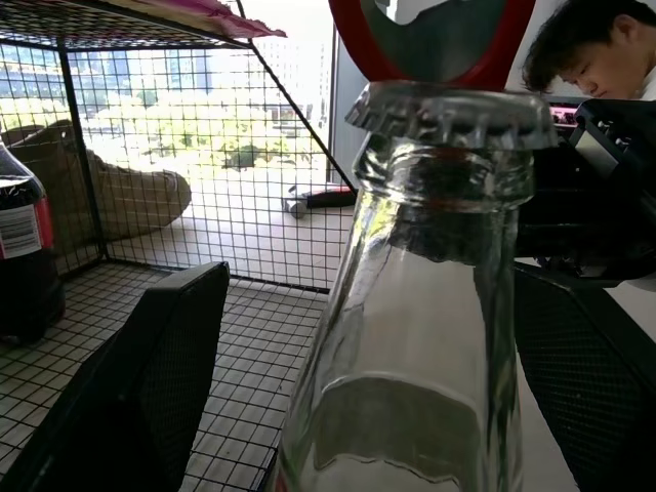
Need depth of pixel (601, 409) from the camera. Measure in mm. Format: JSON
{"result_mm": 64}

Pixel (602, 139) — depth in mm? Format: JSON
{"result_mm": 126}

Which is nearer to us in this shot, pixel (567, 441) or the person seen at (595, 46)? Format: JSON
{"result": "pixel (567, 441)"}

